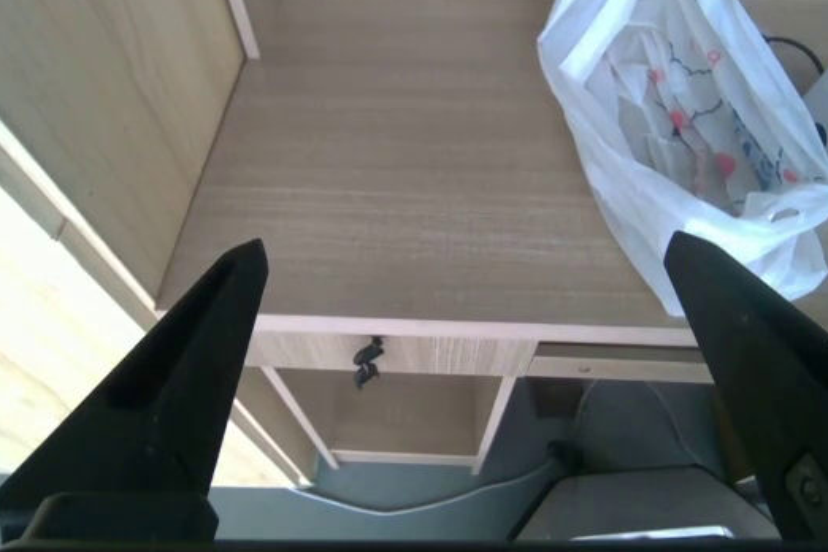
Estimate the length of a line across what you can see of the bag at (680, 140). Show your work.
Actual span: about 18.1 cm
Endpoints: (592, 185), (790, 84)
Span in the image = sqrt((790 - 592)^2 + (185 - 84)^2) = 222 px
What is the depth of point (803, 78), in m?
0.584
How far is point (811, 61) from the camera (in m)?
0.600
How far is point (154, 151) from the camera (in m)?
0.411
